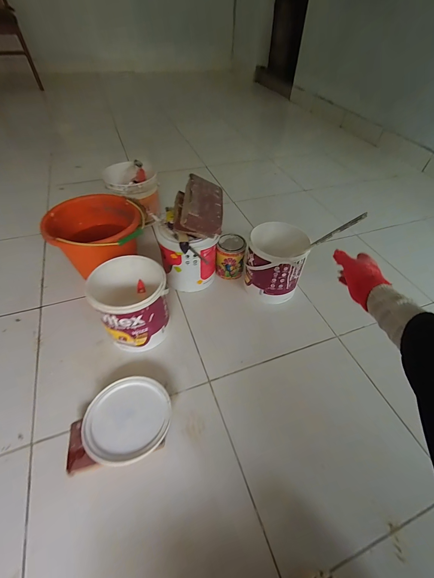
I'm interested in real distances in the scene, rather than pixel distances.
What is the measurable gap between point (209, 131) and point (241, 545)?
6.169 feet

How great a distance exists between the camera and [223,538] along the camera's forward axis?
487 millimetres

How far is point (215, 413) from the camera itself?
621 millimetres

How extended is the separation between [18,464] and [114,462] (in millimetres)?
232

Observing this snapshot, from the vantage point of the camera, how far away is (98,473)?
20.70 inches

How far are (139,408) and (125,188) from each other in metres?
0.755

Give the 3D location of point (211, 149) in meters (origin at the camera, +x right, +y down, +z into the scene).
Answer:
(-0.031, -0.861, 1.678)

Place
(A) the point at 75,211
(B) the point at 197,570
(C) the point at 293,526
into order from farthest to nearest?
(A) the point at 75,211, (C) the point at 293,526, (B) the point at 197,570

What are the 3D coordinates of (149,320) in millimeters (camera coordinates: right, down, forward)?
(-163, 78, 655)

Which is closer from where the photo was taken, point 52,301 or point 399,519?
point 399,519

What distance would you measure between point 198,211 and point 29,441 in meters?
0.636

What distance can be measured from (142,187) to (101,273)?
454 millimetres

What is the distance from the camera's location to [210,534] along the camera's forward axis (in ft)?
1.601

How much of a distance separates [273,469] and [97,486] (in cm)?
36.1

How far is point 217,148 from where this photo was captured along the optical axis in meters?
1.668

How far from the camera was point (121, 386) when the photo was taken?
61.3cm

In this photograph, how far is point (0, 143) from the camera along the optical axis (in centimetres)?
209.7

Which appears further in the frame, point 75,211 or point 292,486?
point 75,211

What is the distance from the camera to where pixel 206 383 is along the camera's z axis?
67.2 cm

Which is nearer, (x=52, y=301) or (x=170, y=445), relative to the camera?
(x=170, y=445)

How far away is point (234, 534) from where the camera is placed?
48.8cm

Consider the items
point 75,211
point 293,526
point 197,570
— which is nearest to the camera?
point 197,570

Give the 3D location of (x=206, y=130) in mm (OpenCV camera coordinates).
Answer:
(-62, -973, 1680)
